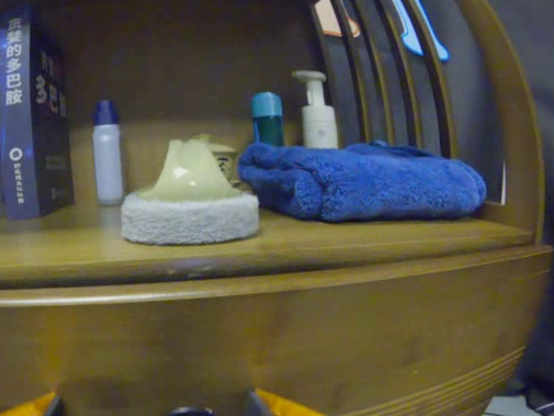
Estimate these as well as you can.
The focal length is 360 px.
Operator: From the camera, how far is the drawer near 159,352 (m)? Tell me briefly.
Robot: 0.120 meters or so.
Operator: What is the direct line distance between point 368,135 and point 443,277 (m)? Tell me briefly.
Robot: I'd say 0.315 meters.
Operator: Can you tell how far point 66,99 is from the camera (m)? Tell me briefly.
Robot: Looks like 0.411 meters.
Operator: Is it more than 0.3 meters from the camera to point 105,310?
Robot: no
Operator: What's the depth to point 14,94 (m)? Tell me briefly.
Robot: It's roughly 0.258 meters from the lens.
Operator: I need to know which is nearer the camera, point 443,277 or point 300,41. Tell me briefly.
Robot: Point 443,277 is in front.
